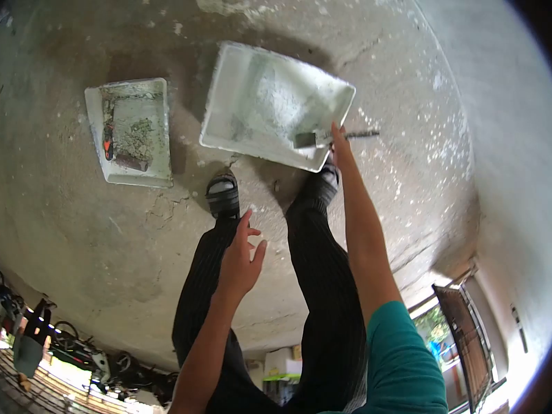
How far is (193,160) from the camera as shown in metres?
0.615

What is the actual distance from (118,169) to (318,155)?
0.657 metres

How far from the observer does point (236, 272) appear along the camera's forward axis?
34.5 cm

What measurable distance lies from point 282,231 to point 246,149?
39.1cm

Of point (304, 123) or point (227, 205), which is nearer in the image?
point (304, 123)

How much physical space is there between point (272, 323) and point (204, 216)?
3.522ft

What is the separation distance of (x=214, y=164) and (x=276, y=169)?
0.194 metres

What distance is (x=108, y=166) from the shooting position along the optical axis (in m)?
0.553

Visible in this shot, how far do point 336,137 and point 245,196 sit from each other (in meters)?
0.357

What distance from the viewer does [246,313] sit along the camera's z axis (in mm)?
1263

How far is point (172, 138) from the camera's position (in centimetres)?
56.1

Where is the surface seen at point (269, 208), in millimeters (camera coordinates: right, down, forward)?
(-22, 6, 751)

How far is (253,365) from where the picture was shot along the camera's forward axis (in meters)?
2.096

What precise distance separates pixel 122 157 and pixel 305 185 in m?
0.596

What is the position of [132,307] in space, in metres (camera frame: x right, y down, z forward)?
(-1.072, 0.776, 1.207)

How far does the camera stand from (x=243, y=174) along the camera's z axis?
659 millimetres

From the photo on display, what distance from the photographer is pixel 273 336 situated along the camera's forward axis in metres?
1.560

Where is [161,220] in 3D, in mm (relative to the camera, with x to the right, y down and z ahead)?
(-443, 52, 739)

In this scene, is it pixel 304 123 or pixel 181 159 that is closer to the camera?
pixel 304 123

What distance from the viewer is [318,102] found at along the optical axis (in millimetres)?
512
